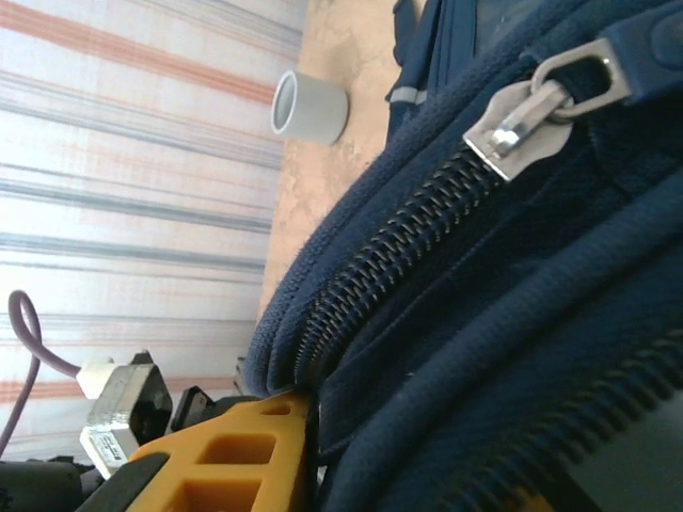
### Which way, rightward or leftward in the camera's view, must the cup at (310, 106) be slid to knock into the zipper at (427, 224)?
rightward

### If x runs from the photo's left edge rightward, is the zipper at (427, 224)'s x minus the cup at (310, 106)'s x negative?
no

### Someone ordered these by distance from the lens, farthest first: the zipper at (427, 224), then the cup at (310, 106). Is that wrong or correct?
wrong

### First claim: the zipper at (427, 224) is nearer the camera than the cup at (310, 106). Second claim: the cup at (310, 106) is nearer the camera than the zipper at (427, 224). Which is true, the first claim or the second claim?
the first claim

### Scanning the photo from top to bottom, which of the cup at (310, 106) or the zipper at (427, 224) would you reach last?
the zipper

